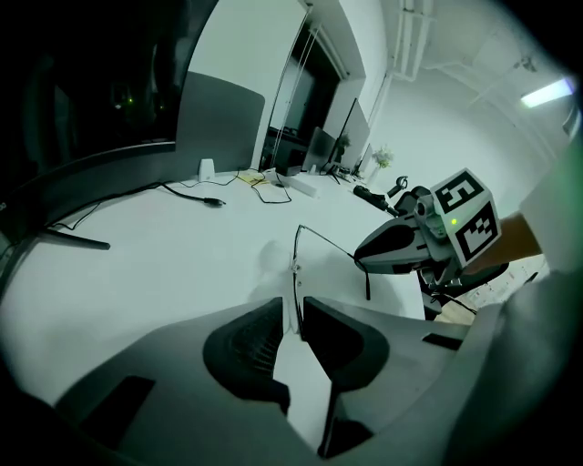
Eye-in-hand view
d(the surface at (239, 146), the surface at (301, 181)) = 230 mm
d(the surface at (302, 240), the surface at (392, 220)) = 161 mm
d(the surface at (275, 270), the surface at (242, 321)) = 124 mm
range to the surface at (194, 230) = 191 mm
